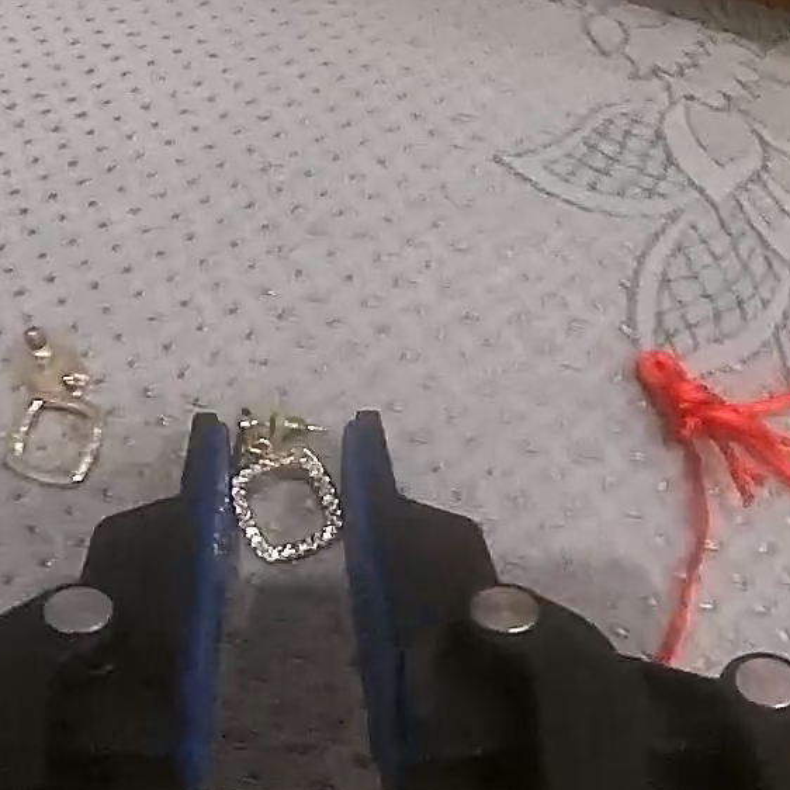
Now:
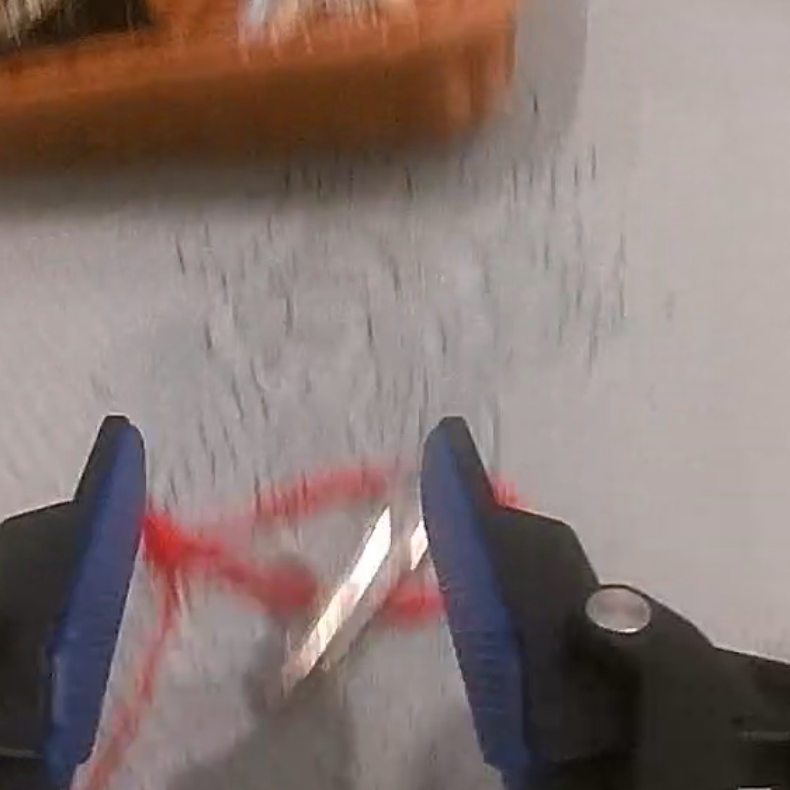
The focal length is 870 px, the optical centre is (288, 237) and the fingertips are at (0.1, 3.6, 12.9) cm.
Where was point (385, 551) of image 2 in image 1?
out of view
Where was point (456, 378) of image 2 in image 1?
out of view
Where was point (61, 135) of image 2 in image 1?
out of view
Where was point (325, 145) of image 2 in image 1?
out of view
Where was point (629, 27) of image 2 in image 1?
out of view
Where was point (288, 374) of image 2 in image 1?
[779, 219]
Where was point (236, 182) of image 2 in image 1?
out of view
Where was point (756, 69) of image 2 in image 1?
out of view
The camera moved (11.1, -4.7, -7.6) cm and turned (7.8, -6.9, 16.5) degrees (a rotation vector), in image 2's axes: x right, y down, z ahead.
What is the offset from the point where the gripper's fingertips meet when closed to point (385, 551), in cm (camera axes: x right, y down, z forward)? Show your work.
Match in image 1: out of view, so can't triangulate
Estimated depth ≈ 16.4 cm
Right of the camera ≈ 1.9 cm
Down from the camera ≈ 6.3 cm
From the fingertips = (right, down, depth) - fingertips = (1.9, 6.3, 16.4) - (0.1, 3.6, 12.9) = (1.8, 2.7, 3.5) cm
Between the fingers? no
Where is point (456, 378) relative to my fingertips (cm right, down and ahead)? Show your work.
Match in image 1: out of view, so can't triangulate
Estimated depth ≈ 19.5 cm
Right of the camera = (x - centre x) * depth / focal length = (456 - 288) * 19.5 / 870 = 3.8 cm
Down from the camera = (y - centre y) * depth / focal length = (378 - 237) * 19.5 / 870 = 3.2 cm
From the fingertips = (right, down, depth) - fingertips = (3.8, 3.2, 19.5) - (0.1, 3.6, 12.9) = (3.7, -0.4, 6.6) cm
Between the fingers? no
